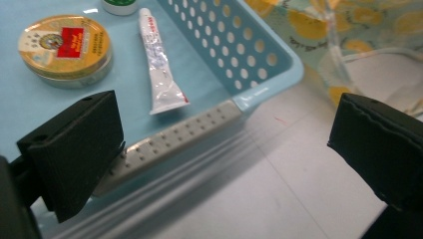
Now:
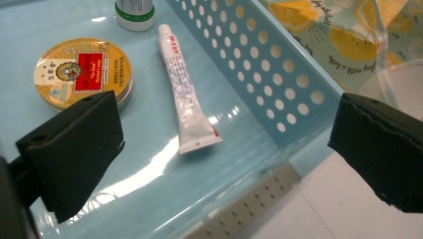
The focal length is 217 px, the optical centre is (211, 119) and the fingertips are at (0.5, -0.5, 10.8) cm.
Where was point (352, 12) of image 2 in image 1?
out of view
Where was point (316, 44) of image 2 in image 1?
[278, 26]
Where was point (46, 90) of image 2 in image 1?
[29, 55]
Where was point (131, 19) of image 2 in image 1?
[114, 3]
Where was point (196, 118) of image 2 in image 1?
[168, 86]
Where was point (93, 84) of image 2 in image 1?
[73, 52]
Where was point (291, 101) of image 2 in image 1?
[253, 67]
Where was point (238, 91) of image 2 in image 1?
[211, 67]
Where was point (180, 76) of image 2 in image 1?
[155, 50]
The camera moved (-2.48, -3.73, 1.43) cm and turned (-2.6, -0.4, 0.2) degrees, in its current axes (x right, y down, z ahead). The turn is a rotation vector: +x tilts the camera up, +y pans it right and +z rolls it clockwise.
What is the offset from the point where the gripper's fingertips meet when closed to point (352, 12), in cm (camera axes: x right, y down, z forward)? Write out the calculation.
Match in image 1: out of view, so can't triangulate
Depth ≈ 18.1 cm
Right of the camera ≈ 11.9 cm
Down from the camera ≈ -9.1 cm
From the fingertips = (right, down, depth) - fingertips = (11.9, -9.1, 18.1) - (0.5, -0.5, 10.8) = (11.4, -8.6, 7.3) cm
Between the fingers? no
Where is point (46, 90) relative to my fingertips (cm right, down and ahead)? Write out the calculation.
Match in image 1: (29, 55)
Lens distortion: small
With the camera's turn undone = (29, 55) rotated by (2.6, 0.4, -0.2) degrees = (29, 45)
Parallax in y = 45 - 90 = -45 px
Pixels from centre = 45 - 119 = -74 px
Depth = (focal length × move down - pixels from centre × move ahead) / parallax = (217 × (-3.73) - (-74) × 1.43) / (-45) = (-809.41 - (-105.82)) / (-45) = -703.59 / (-45) = 15.6 cm
Right of the camera ≈ -12.0 cm
Down from the camera ≈ -2.2 cm
From the fingertips = (right, down, depth) - fingertips = (-12.0, -2.2, 15.6) - (0.5, -0.5, 10.8) = (-12.5, -1.7, 4.8) cm
Between the fingers? no
